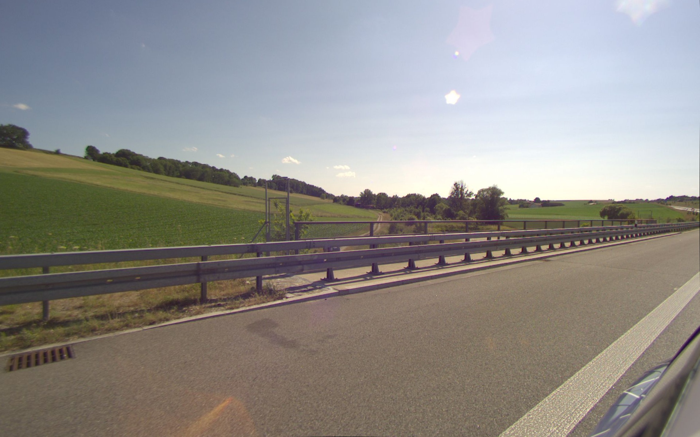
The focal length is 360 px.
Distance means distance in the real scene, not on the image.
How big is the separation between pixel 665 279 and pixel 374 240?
707cm

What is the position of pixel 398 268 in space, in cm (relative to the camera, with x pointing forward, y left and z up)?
(910, -134, -132)

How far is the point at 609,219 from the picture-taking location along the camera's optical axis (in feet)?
78.6

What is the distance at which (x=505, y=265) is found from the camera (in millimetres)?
10737

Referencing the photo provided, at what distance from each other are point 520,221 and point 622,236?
47.3 feet

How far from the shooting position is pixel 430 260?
1060cm

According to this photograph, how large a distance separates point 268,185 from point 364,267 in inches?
124

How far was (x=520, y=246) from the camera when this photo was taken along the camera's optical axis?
40.9 ft

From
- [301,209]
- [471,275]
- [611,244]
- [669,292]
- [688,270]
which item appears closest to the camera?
[669,292]

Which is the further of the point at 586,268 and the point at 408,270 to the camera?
the point at 586,268

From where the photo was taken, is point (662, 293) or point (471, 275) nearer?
point (662, 293)

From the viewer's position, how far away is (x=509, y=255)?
1253cm

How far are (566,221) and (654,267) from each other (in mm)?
8875

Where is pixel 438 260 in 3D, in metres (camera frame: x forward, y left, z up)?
(10.79, -2.77, -1.32)

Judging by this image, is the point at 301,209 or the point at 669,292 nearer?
the point at 669,292

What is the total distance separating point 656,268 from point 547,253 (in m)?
3.47

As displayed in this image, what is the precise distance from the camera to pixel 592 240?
1883 centimetres

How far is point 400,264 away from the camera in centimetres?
993

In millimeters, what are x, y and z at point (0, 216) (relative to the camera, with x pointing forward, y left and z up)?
(77869, 74158, -471)

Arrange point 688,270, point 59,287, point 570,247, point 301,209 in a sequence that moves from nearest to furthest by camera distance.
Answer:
point 59,287 < point 688,270 < point 301,209 < point 570,247

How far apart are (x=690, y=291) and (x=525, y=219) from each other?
8727mm

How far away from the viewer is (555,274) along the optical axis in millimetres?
9298

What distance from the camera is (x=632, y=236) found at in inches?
943
